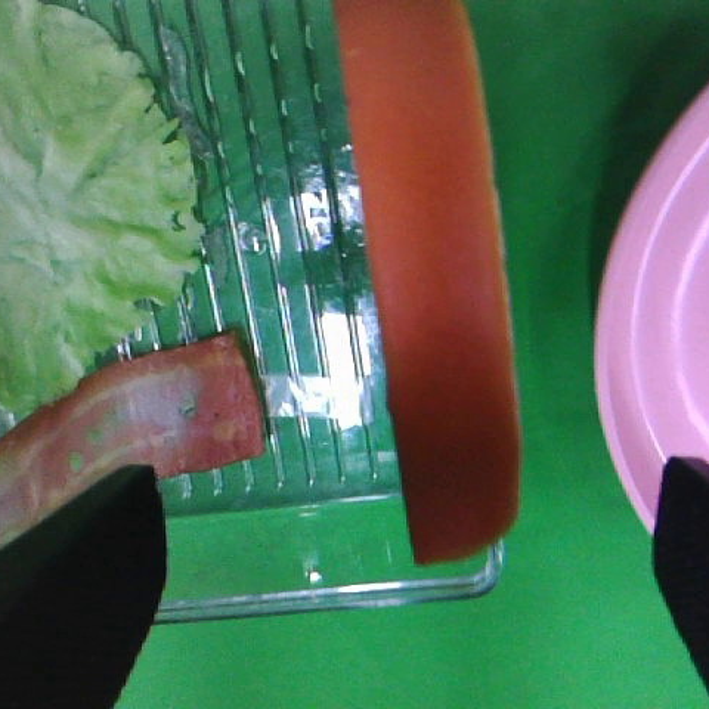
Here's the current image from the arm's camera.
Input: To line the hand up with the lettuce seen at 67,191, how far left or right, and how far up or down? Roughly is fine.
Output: That's 0.10 metres left and 0.03 metres up.
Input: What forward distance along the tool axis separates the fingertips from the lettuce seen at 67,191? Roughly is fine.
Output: Something like 0.12 metres.
